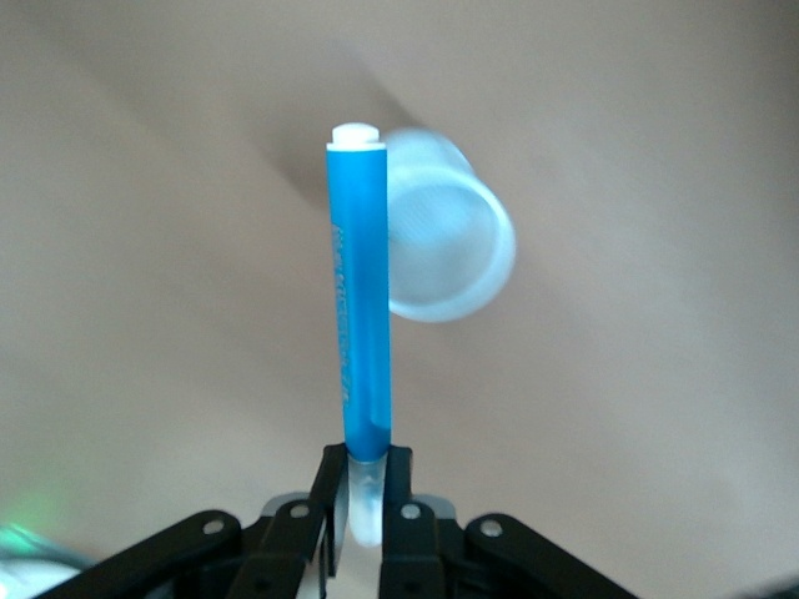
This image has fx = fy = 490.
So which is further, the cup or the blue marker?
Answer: cup
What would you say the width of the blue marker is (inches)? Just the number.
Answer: 0.5
